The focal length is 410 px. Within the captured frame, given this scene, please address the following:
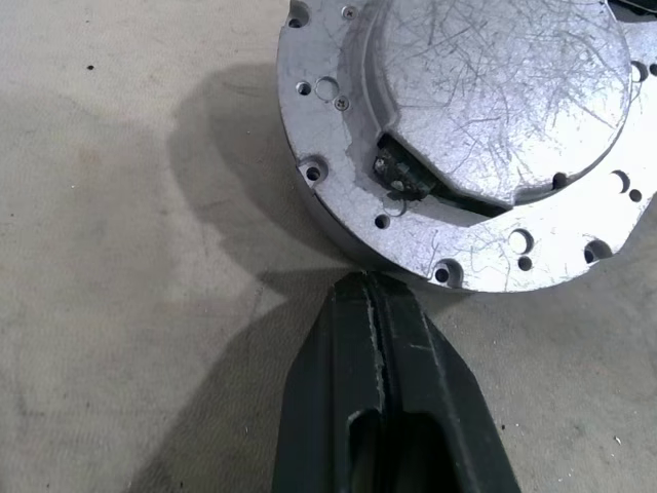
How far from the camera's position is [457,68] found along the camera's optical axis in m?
0.080

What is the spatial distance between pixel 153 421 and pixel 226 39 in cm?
11.7

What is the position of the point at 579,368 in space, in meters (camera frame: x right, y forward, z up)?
(0.067, 0.106, -0.031)

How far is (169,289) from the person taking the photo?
0.099 meters

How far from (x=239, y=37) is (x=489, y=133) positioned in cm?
9.5

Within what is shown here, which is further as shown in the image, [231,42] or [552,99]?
[231,42]

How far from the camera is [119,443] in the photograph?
0.085 metres

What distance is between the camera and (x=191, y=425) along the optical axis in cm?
8.8

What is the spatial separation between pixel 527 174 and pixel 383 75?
0.035 m

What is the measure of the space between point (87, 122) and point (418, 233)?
0.326ft

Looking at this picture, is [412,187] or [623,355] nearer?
[412,187]

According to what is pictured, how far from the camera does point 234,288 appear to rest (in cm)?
10.2

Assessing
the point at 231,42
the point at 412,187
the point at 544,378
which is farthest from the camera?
the point at 231,42

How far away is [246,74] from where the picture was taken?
0.417 ft

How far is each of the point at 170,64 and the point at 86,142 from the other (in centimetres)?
3.7

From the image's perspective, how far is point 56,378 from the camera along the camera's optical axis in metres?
0.088

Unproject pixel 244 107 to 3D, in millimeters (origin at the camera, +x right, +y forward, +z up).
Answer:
(-25, 122, 44)

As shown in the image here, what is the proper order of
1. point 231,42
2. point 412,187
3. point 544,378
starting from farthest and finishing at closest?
point 231,42 → point 544,378 → point 412,187

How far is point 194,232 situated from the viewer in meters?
0.106

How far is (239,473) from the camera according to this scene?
0.085 m

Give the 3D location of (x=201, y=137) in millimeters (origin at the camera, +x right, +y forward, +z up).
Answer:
(-37, 117, 33)

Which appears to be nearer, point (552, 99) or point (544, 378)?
point (552, 99)
